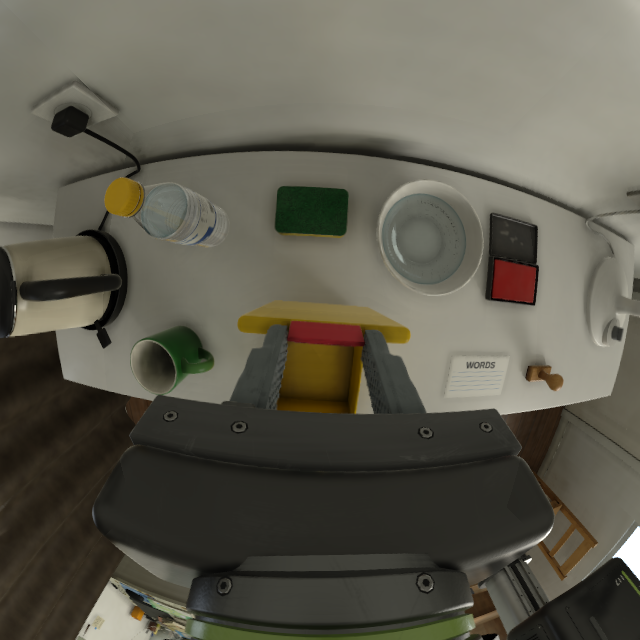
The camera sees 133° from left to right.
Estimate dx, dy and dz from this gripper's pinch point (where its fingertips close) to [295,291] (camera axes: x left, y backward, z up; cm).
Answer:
(3.8, -22.9, 5.4)

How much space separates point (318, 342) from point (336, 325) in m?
0.023

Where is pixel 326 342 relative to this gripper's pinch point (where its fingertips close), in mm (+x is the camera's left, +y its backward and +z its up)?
(0, 10, 1)

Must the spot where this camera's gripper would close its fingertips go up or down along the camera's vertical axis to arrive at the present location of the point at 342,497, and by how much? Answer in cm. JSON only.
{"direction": "down", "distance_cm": 2.4}

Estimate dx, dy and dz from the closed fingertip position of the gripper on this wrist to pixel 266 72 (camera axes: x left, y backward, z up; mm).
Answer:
(53, -18, 244)

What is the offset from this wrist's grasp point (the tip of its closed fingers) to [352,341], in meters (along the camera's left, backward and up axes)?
(-0.015, 0.010, 0.001)

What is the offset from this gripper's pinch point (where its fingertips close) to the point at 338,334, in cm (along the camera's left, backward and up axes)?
(-0.8, 0.4, 0.5)

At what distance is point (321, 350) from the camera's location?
0.405 metres

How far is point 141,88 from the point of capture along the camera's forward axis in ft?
0.550

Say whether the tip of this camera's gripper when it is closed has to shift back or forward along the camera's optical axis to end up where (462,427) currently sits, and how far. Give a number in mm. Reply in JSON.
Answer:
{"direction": "back", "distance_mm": 94}

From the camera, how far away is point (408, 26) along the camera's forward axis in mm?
109

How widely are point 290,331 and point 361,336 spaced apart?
0.135 feet

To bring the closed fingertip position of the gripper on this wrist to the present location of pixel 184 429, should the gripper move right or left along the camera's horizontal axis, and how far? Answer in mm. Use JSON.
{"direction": "left", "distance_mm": 39}

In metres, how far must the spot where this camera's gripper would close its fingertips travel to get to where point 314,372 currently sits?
0.257

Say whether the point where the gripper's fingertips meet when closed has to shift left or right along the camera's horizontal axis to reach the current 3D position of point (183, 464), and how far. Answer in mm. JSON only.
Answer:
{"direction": "left", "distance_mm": 34}

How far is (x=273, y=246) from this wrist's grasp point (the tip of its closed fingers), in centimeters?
25.7

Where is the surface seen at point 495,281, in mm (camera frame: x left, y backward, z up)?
(-279, -376, 61)

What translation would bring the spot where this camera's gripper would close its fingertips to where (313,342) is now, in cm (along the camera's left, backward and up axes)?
(0.7, 1.0, 0.1)

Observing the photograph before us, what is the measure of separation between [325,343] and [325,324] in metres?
0.021

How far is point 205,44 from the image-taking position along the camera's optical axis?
12.9 cm
